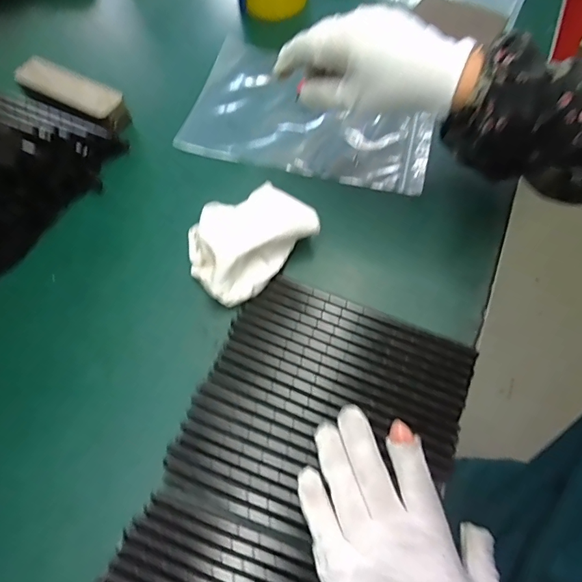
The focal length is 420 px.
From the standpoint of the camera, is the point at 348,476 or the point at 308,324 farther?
the point at 308,324

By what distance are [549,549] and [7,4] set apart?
2.612 feet

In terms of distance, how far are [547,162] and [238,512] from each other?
31.6 centimetres

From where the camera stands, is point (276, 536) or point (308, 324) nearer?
point (276, 536)

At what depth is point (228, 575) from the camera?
25.4cm

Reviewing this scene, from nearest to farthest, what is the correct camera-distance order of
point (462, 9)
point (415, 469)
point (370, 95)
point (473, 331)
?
point (415, 469) → point (370, 95) → point (473, 331) → point (462, 9)

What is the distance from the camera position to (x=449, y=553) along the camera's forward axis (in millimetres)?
238

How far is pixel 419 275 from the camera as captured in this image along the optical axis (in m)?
0.355

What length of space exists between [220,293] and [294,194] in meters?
0.129

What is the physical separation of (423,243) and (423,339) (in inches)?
3.61

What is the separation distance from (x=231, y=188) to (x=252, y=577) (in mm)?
309

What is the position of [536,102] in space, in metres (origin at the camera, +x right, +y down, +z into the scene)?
(0.154, -0.118, 0.260)

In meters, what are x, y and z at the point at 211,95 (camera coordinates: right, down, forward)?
(-0.086, -0.212, 0.451)

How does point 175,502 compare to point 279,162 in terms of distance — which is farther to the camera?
point 279,162

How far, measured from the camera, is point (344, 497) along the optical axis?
258mm

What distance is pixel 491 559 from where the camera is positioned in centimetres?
26.1

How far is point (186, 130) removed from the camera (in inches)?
16.59

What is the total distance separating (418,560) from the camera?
0.769 feet

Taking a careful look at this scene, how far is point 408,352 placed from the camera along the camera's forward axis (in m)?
0.309

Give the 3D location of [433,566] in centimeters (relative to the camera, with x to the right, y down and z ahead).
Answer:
(7.7, 14.8, 23.3)

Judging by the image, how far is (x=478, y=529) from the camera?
27.5 centimetres

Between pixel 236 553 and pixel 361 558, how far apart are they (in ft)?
0.249

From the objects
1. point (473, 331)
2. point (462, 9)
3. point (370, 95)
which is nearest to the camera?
point (370, 95)
